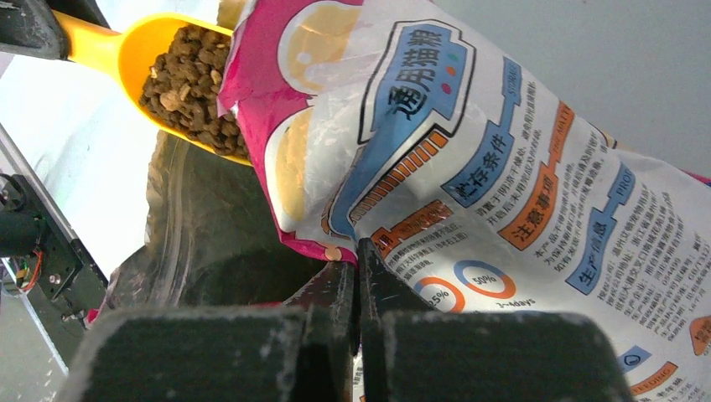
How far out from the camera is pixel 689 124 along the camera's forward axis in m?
0.285

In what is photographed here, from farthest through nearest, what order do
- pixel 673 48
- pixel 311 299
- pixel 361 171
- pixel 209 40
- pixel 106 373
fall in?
1. pixel 673 48
2. pixel 209 40
3. pixel 361 171
4. pixel 311 299
5. pixel 106 373

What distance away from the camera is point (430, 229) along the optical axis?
122 mm

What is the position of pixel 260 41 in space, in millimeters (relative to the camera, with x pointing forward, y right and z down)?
(119, -33, -53)

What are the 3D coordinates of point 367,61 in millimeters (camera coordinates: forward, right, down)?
(109, 3, -43)

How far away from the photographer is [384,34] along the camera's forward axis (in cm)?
11.5

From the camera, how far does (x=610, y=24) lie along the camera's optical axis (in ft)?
1.013

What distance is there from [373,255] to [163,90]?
14.7 cm

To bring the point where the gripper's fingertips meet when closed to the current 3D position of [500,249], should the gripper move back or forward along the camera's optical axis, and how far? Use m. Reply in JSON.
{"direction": "back", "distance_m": 0.027}

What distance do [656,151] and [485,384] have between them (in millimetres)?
354

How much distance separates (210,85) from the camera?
180mm

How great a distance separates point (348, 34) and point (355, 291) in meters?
0.080

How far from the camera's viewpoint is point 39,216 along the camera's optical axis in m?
0.507

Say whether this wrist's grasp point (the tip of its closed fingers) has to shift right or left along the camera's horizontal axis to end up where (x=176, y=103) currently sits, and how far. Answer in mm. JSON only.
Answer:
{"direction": "left", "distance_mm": 92}

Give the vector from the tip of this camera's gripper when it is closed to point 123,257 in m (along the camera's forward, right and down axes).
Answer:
(0.316, -0.305, 0.055)

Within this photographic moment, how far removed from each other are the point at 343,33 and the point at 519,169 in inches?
2.83

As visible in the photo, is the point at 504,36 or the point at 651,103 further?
the point at 504,36

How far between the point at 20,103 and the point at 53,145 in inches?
4.30

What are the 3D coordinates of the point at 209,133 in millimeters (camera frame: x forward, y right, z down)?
(186, -77, -35)

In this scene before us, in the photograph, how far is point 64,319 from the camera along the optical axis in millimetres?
483

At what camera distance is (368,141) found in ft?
0.338

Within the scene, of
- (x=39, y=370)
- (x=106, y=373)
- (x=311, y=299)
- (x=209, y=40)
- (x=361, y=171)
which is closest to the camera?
(x=106, y=373)

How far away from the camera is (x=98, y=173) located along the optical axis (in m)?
0.493

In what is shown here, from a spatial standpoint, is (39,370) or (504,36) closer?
(504,36)

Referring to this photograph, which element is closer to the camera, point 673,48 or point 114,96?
point 673,48

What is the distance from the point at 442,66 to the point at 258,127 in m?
0.059

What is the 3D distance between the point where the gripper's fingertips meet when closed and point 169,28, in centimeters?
14.8
